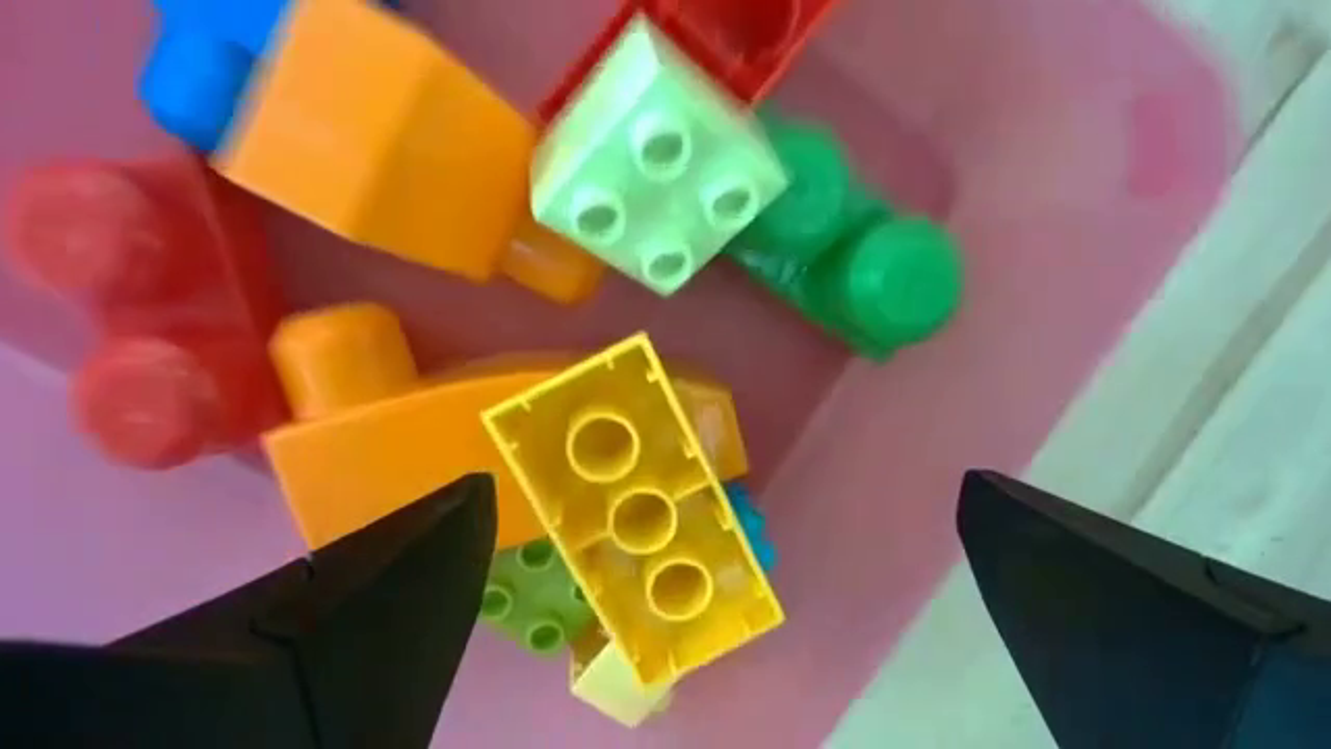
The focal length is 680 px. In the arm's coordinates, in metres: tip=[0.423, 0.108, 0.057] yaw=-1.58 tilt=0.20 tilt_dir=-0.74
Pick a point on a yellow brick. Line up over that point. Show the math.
Yellow brick: pixel (635, 510)
Where the gripper would land: (714, 466)
Gap right in the image ~ -0.015 m
Gap up in the image ~ -0.009 m
Image right, in the arm's axes = (cos(yaw), sin(yaw)) = (cos(-1.58), sin(-1.58)) = (-0.009, -1.000)
Image up, in the arm's axes = (-sin(yaw), cos(yaw)) = (1.000, -0.009)
Move = gap right * image right + gap up * image up = -0.015 * (-0.009, -1.000) + (-0.009) * (1.000, -0.009) = (-0.009, 0.015) m
Target = tip + move = (0.423, 0.108) + (-0.009, 0.015) = (0.414, 0.123) m
Length of the move = sqrt((-0.009)**2 + 0.015**2) = 0.017 m
Lined up already (within 0.02 m)? 0.017 < 0.02, so yes
